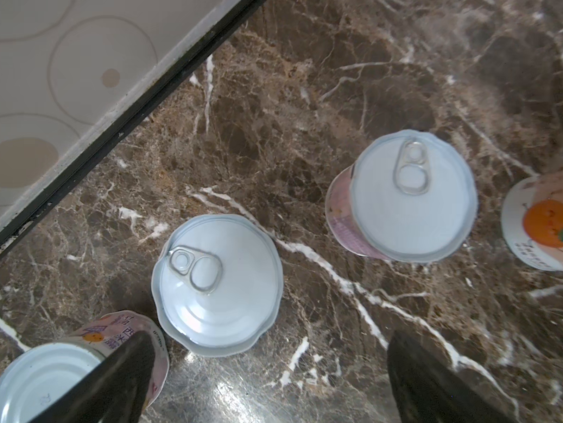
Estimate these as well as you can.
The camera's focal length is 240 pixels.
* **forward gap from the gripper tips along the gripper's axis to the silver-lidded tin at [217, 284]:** 4.4 centimeters
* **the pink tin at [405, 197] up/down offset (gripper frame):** 3.1 centimeters up
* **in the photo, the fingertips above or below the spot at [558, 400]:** above
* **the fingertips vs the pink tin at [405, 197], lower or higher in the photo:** lower
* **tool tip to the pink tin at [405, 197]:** 11.3 centimeters
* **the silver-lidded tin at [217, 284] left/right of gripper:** left
